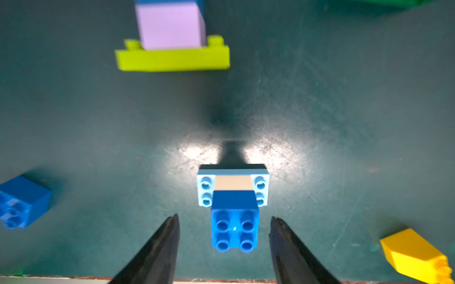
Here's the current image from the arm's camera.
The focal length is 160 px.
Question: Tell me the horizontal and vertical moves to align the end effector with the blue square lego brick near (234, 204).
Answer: 6 millimetres to the right, 6 millimetres up

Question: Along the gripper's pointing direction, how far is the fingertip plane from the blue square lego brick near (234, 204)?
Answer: 11 millimetres

